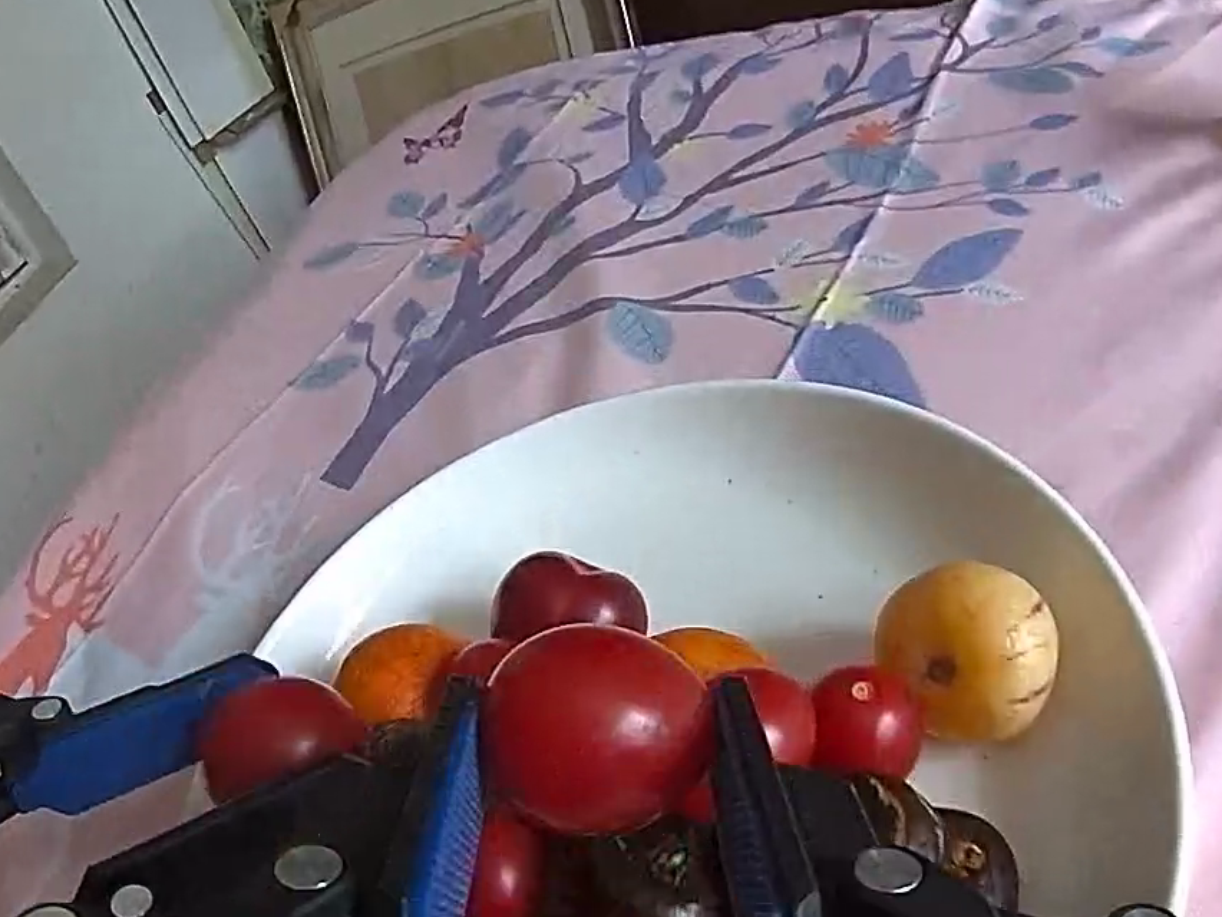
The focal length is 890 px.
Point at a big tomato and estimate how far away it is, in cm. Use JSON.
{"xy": [595, 742], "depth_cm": 11.2}
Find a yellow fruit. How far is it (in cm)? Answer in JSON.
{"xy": [968, 650], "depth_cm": 17.2}
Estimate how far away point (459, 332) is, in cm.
41.7
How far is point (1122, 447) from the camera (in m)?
0.240
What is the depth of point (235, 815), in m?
0.123
